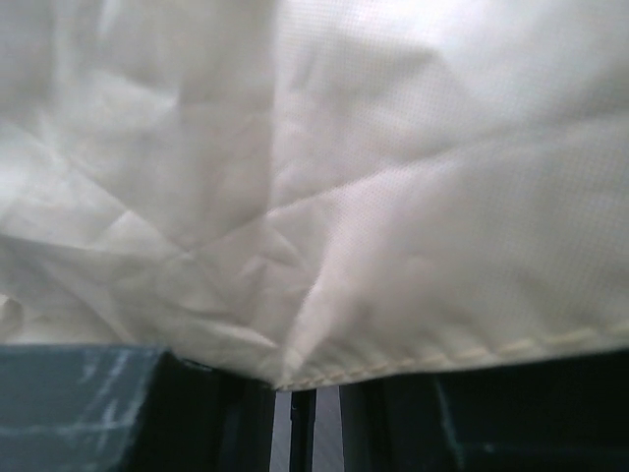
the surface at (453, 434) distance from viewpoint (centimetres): 2.9
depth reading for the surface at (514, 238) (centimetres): 5.1
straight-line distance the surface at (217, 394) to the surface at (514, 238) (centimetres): 4.2
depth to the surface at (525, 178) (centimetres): 4.9
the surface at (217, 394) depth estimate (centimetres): 4.5
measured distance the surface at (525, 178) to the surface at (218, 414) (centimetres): 4.8
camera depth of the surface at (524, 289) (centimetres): 5.2
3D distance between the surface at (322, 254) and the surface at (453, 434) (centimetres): 3.5
